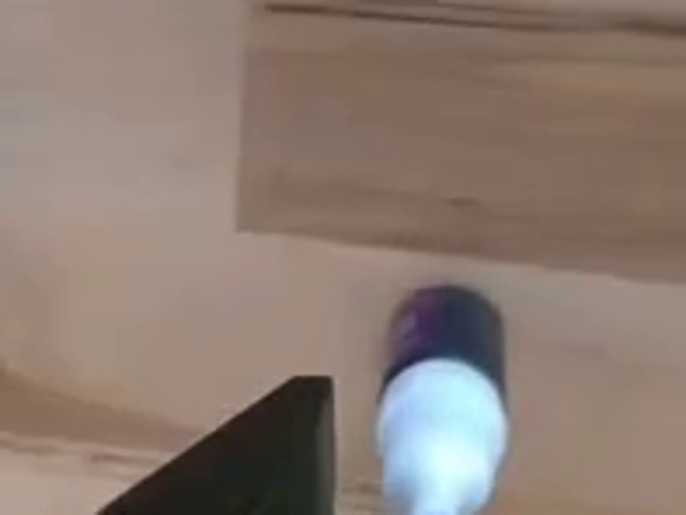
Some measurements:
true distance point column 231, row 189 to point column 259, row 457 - 9 centimetres.
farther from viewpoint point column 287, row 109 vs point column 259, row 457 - Point column 287, row 109.
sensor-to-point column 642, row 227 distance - 17 centimetres.
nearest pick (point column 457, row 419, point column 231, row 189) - Point column 457, row 419.
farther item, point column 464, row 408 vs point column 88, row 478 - Point column 88, row 478.
